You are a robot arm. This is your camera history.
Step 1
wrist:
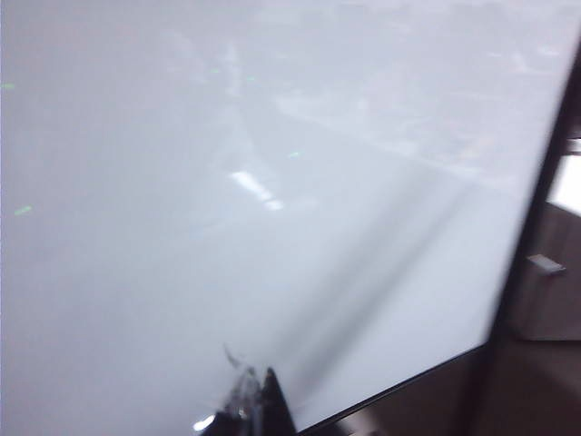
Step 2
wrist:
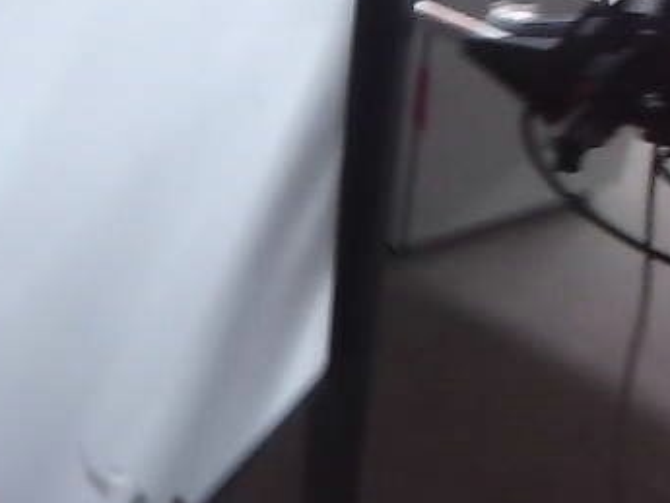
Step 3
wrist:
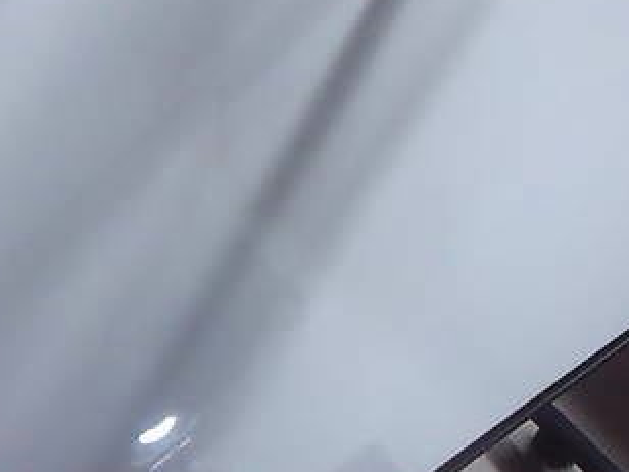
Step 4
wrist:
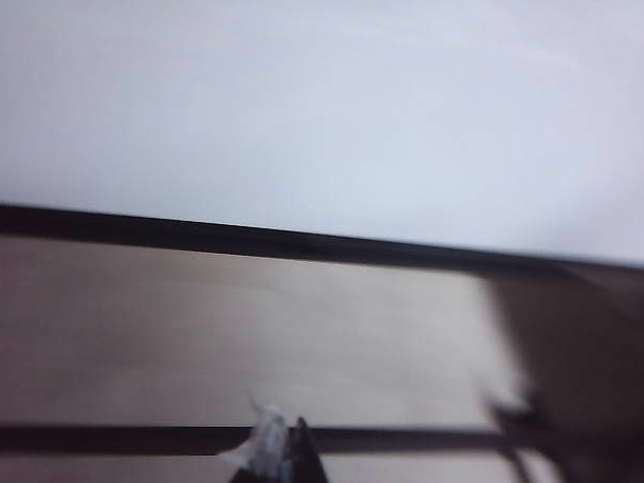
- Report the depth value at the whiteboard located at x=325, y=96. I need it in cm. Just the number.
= 38.6
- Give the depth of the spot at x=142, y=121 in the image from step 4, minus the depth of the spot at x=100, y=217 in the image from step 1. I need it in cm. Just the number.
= 5.0
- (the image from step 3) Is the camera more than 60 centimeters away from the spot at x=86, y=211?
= No
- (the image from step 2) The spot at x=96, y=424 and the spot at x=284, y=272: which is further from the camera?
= spot at x=284, y=272
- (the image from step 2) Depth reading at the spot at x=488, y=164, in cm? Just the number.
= 170.4
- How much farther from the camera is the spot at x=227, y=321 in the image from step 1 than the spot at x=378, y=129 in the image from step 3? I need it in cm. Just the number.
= 11.1
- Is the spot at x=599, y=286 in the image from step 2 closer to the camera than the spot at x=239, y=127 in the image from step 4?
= No
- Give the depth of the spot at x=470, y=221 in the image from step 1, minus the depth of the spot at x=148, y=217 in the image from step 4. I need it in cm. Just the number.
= 15.3
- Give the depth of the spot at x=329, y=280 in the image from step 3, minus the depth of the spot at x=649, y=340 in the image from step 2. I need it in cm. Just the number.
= -126.8
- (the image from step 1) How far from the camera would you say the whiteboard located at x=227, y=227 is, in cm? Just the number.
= 39.8
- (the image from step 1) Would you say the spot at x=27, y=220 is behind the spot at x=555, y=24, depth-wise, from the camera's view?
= No
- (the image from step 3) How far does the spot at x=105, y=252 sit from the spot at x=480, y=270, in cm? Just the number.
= 19.8
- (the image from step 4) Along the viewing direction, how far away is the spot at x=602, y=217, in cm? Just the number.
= 49.5
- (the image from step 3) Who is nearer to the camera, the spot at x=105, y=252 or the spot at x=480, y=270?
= spot at x=105, y=252
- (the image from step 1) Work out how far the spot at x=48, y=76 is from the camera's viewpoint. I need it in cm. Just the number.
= 28.1
